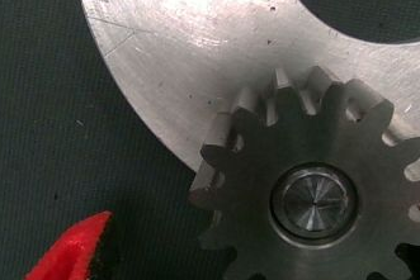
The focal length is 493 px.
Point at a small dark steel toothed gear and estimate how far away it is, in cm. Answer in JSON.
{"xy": [315, 202], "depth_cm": 8.1}
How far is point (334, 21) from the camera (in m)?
0.109
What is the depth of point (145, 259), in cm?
12.4
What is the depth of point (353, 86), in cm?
10.1
